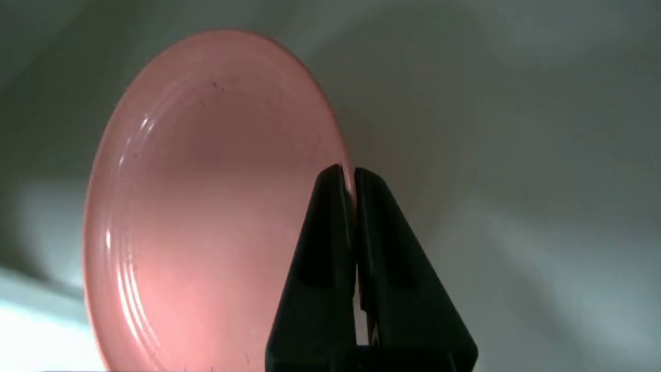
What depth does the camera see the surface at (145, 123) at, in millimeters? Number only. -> 186
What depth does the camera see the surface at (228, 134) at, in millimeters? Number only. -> 166
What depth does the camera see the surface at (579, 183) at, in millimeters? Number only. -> 164
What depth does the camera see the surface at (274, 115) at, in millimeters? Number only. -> 151
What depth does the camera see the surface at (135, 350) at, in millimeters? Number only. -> 180
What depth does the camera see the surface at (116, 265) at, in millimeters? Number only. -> 190
